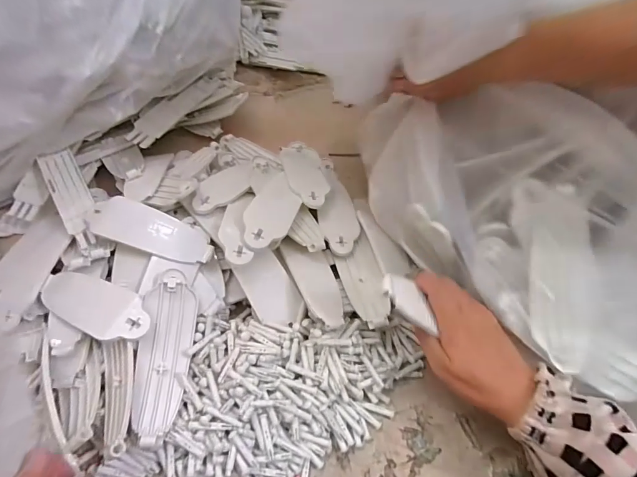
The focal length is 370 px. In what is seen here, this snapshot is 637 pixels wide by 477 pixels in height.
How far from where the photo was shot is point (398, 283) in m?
0.341

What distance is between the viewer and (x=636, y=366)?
0.339 meters

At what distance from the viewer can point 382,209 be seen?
45.2cm

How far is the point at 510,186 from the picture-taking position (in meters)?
0.361

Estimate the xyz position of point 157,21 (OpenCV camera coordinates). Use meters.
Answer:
(-0.212, -0.287, 0.494)

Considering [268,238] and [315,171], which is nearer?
[268,238]

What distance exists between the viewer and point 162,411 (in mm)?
351

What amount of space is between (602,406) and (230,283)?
1.192ft

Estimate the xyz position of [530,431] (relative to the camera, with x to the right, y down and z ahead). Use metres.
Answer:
(0.168, 0.153, 0.297)

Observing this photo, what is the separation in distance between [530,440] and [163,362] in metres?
0.332

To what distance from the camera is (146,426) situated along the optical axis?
0.343m

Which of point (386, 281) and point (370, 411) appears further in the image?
point (370, 411)

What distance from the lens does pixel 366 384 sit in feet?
1.245

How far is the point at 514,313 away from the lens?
0.340 m

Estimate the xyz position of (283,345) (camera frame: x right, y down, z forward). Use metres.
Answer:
(-0.035, 0.109, 0.381)

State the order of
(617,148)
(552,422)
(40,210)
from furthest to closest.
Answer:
1. (40,210)
2. (617,148)
3. (552,422)

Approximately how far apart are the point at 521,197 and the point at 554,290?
0.090 meters

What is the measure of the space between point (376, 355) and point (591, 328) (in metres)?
0.201

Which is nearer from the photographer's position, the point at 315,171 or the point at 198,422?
the point at 198,422

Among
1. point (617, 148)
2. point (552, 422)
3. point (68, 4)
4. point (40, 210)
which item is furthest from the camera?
point (40, 210)

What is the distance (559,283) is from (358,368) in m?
0.206

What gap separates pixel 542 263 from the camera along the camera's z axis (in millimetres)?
341

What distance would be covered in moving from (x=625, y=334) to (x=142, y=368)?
17.83 inches
